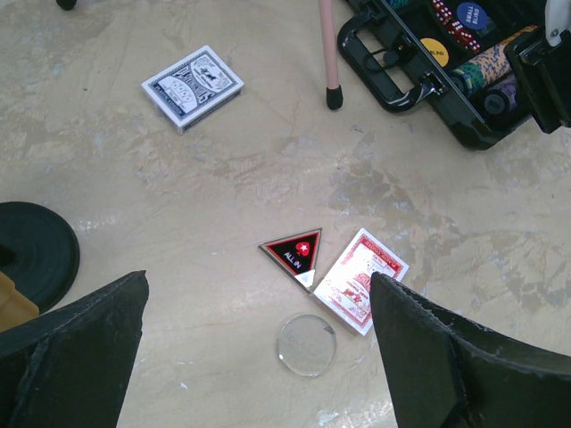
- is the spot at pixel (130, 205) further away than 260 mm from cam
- Yes
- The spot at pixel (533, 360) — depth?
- About 69 mm
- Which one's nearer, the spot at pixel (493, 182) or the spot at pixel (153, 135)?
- The spot at pixel (153, 135)
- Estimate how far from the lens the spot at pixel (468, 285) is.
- About 432 mm
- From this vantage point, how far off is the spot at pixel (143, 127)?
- About 406 mm
